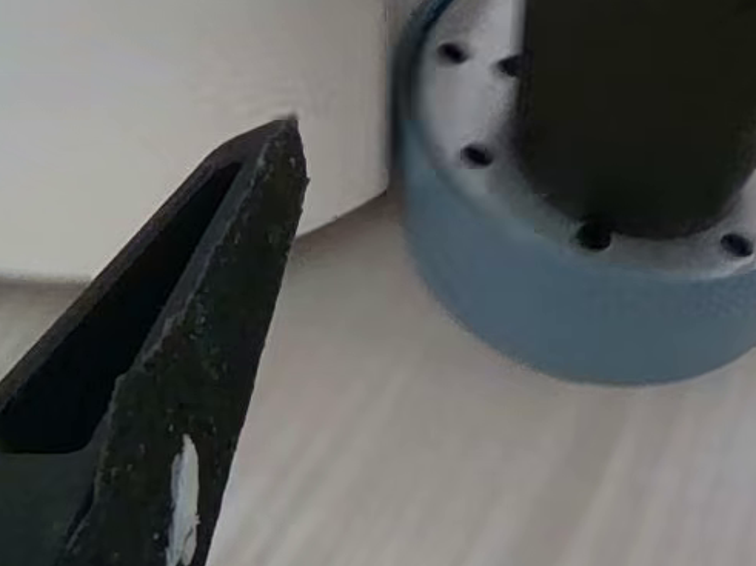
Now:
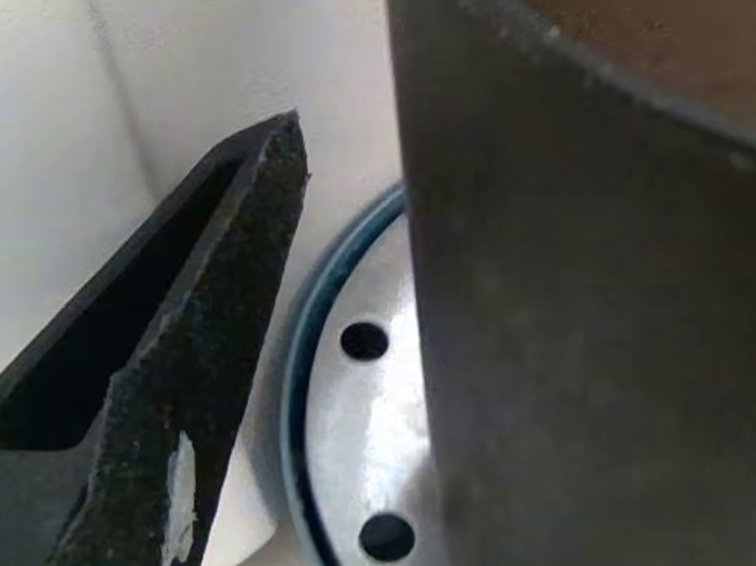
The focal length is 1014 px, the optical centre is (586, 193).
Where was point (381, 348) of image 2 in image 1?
[465, 57]
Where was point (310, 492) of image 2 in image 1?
[427, 131]
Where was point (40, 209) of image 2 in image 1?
out of view
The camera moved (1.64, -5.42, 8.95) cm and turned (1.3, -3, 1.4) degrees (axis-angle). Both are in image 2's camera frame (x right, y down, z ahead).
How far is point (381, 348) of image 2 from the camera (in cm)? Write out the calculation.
Match in image 1: (465, 57)
Lens distortion: small
Without the rotation = (465, 57) rotated by (-1.3, 3, -1.4) degrees = (516, 83)
Parallax in y = 83 - 348 = -265 px
Pixels from centre = 83 - 193 = -110 px
Depth = (focal length × move down - pixels from centre × move ahead) / parallax = (1014 × (-5.42) - (-110) × 8.95) / (-265) = (-5495.88 - (-984.5)) / (-265) = -4511.38 / (-265) = 17.0 cm
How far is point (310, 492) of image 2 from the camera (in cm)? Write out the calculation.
Match in image 1: (427, 131)
Lens distortion: small
Without the rotation = (427, 131) rotated by (-1.3, 3, -1.4) degrees = (480, 158)
Parallax in y = 158 - 492 = -334 px
Pixels from centre = 158 - 193 = -35 px
Depth = (focal length × move down - pixels from centre × move ahead) / parallax = (1014 × (-5.42) - (-35) × 8.95) / (-334) = (-5495.88 - (-313.25)) / (-334) = -5182.63 / (-334) = 15.5 cm
